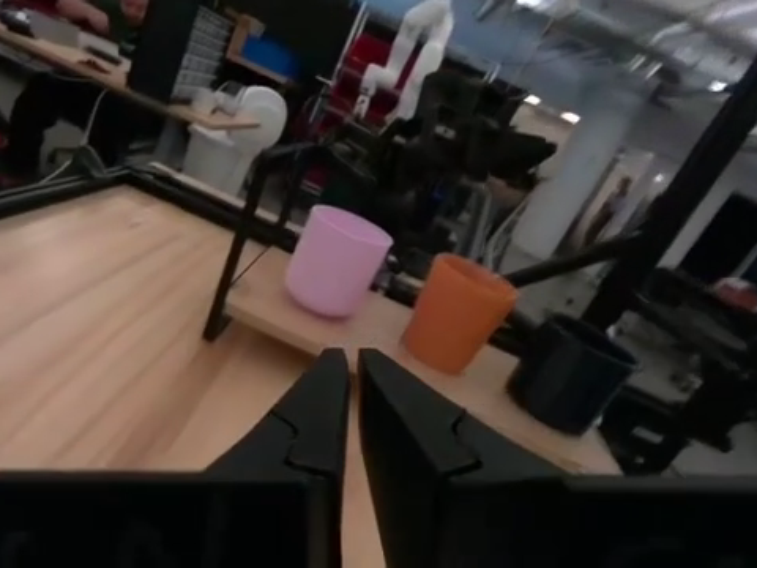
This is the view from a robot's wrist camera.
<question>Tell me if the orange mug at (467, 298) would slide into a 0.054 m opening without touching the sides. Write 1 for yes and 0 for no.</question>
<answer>0</answer>
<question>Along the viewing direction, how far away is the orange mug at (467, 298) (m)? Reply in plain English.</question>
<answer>The distance from the camera to the orange mug at (467, 298) comes out to 0.483 m.</answer>
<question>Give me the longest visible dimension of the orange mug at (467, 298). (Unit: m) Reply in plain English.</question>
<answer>Tip to tip, the orange mug at (467, 298) measures about 0.120 m.</answer>
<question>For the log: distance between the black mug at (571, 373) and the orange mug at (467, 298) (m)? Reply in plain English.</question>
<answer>The distance separating the black mug at (571, 373) and the orange mug at (467, 298) is roughly 0.128 m.</answer>
